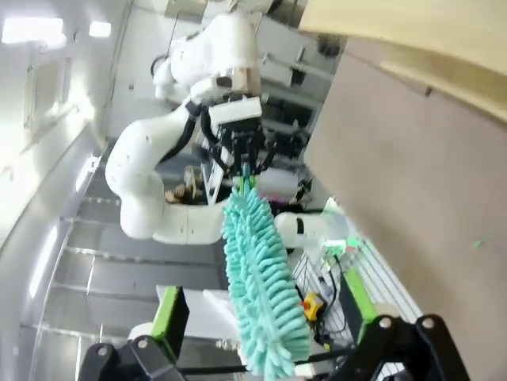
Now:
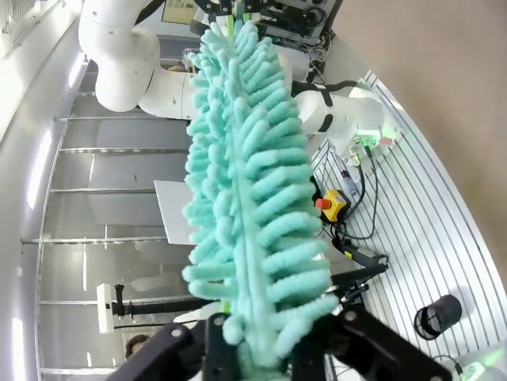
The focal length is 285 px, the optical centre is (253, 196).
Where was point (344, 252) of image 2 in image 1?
[323, 345]
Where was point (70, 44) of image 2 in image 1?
[80, 149]
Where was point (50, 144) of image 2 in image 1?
[55, 241]
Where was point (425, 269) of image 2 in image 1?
hidden
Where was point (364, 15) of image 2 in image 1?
[327, 147]
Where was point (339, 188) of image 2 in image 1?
[317, 291]
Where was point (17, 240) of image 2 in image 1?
[16, 322]
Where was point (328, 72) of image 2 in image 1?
[314, 191]
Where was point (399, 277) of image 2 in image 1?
hidden
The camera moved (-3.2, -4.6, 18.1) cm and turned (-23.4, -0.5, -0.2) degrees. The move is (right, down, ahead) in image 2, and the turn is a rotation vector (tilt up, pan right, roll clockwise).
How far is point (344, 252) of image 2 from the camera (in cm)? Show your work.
In image 1: (323, 345)
Lens distortion: too large to triangulate
Depth ≈ 86.5 cm
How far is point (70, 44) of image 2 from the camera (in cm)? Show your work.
In image 1: (80, 149)
Lens distortion: too large to triangulate
Depth ≈ 306.1 cm
